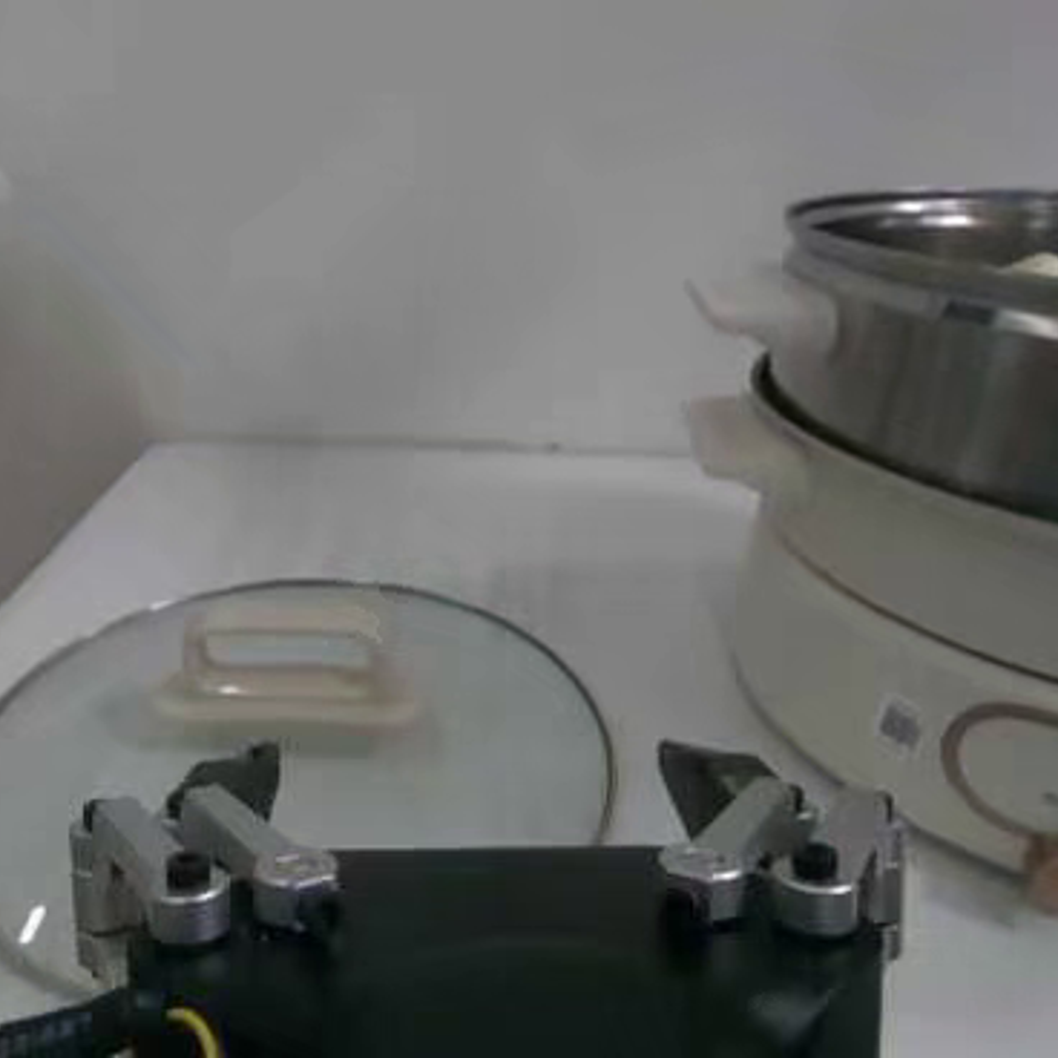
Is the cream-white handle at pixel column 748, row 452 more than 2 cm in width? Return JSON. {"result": true}
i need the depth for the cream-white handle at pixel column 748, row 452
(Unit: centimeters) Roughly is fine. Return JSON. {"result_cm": 38}
